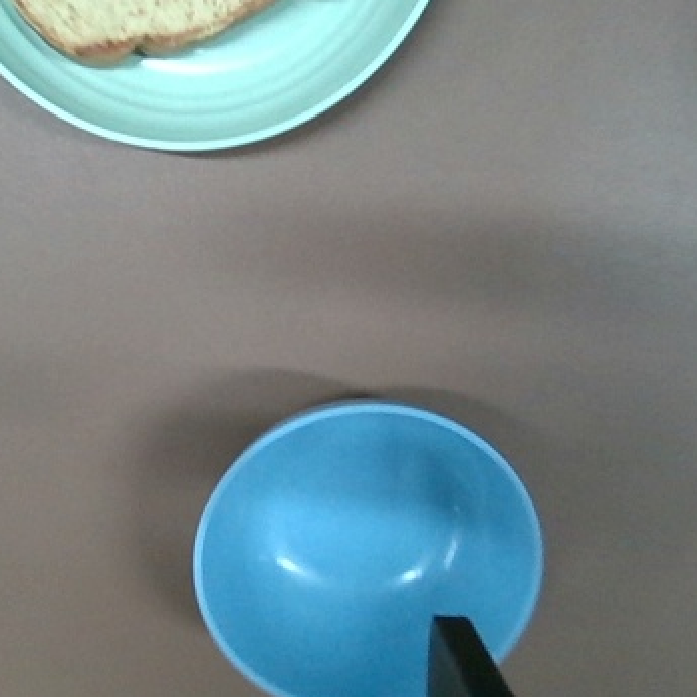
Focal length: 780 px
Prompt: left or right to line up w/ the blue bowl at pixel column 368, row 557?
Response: Confirmed: right.

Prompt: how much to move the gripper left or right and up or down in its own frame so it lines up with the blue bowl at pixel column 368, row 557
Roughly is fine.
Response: Shift 6 cm right and 4 cm down.

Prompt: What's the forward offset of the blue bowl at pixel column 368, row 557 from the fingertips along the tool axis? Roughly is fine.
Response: It's 19 cm.

